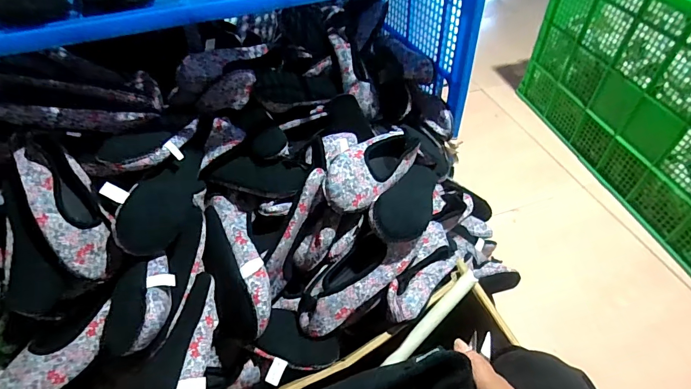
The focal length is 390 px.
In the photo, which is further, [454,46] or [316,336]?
[454,46]

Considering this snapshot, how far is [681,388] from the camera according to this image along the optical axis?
0.888 meters

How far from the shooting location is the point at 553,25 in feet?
4.940

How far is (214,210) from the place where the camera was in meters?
0.706

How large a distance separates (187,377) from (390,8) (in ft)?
3.159

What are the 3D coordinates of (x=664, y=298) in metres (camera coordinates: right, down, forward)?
(0.824, 0.270, 0.989)

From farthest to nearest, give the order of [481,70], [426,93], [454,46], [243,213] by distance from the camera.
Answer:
[481,70] > [426,93] > [454,46] > [243,213]

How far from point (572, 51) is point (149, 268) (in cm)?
152.6

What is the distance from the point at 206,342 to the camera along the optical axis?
58.2cm

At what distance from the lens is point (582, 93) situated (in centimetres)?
138.3

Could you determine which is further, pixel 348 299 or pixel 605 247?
pixel 605 247

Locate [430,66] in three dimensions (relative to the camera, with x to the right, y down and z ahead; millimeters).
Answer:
(197, -293, 908)

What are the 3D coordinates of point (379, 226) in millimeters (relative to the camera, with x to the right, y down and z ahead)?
(54, 51, 619)

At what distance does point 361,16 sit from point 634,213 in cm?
101.0

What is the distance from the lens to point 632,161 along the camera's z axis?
3.940ft

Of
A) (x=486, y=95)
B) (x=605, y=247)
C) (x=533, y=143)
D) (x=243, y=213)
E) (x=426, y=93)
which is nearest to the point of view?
(x=243, y=213)

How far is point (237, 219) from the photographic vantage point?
0.704 meters

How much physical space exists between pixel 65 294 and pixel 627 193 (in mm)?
1483

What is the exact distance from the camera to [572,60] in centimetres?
141.8

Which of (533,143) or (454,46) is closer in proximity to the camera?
(454,46)

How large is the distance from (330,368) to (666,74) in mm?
1244

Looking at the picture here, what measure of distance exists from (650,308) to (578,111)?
28.56 inches

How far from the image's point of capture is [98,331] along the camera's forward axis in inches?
24.17
